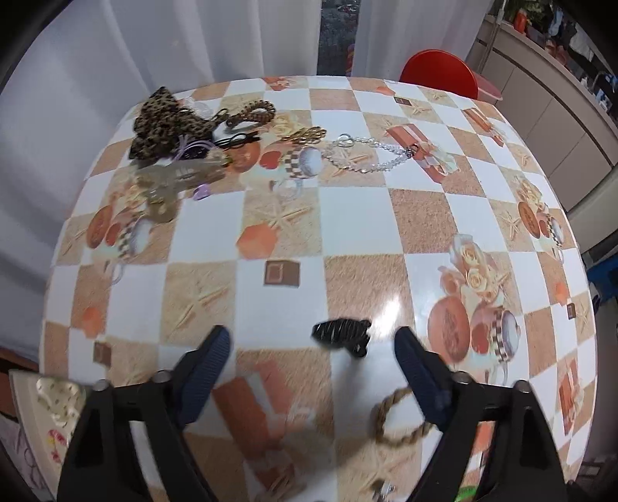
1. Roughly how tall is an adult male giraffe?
An adult male giraffe is usually around 5 to 5.5 metres tall.
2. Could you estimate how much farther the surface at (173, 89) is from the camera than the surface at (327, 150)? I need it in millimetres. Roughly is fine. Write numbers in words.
Sixty-seven millimetres
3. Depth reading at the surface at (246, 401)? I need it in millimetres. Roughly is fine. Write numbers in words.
One hundred thirty-five millimetres
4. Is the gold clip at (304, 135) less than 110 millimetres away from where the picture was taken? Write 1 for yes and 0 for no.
0
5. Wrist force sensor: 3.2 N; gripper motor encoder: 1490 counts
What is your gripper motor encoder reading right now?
My gripper motor encoder reads 1490 counts.
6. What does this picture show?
It shows a rounded table with a shiny checked cover, scattered with hair accessories and jewellery, seen past my dark gripper fingers.
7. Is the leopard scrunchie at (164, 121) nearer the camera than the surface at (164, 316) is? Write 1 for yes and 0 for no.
0
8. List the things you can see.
I can see a patterned table, a leopard-print scrunchie, a beaded bracelet, a black spiral item, a twisted tan loop, some hair accessories, pale curtains, a red rounded object and my gripper fingers.
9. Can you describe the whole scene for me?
A table with a glossy cover in white and tan squares, printed with cups, flowers and starfish, fills most of the view. Hair accessories and jewellery lie mostly towards the far left, with a small black spiral item nearer the middle and my gripper's fingers at the bottom. Behind the table are pale curtains, something round and red, and a light-coloured cabinet.
